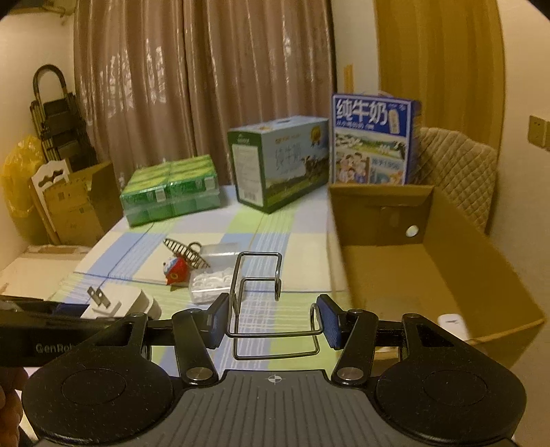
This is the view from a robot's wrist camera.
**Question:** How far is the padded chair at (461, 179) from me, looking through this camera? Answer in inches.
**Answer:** 24.8

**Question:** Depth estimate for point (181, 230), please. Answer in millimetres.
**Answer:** 585

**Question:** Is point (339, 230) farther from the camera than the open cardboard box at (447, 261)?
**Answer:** yep

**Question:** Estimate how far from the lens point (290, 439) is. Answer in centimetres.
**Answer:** 3.8

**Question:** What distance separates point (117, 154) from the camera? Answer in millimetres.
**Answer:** 1548

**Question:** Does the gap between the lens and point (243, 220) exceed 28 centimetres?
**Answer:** yep

